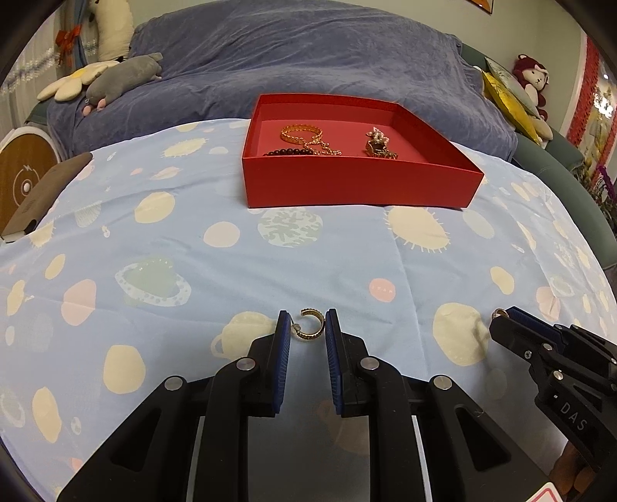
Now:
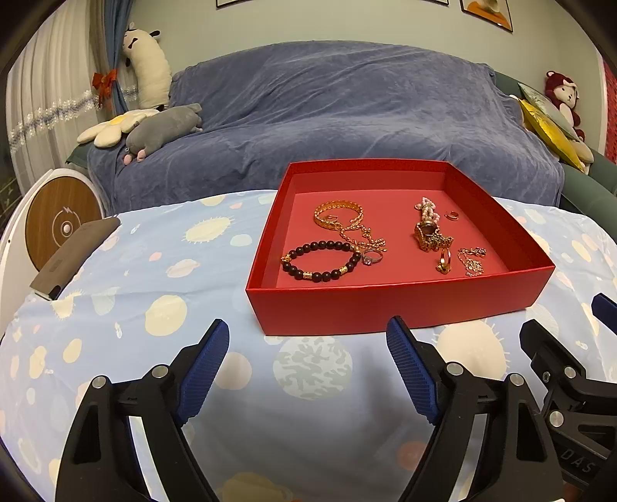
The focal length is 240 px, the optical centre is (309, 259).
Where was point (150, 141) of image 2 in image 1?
[111, 90]
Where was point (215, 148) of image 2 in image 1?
[177, 92]
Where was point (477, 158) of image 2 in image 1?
[428, 113]
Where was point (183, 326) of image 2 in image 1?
[172, 212]
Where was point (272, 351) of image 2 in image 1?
[256, 218]
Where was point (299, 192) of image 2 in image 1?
[266, 119]
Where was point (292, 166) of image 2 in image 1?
[261, 97]
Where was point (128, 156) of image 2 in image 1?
[88, 108]
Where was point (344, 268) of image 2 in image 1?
hidden
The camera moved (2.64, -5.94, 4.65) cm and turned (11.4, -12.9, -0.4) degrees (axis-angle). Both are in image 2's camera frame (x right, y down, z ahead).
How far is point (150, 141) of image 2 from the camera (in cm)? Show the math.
In image 1: (111, 90)
Lens distortion: too large to triangulate
Estimated depth ≈ 80.4 cm
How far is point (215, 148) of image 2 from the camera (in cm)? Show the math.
In image 1: (177, 92)
Lens distortion: too large to triangulate
Estimated depth ≈ 74.5 cm
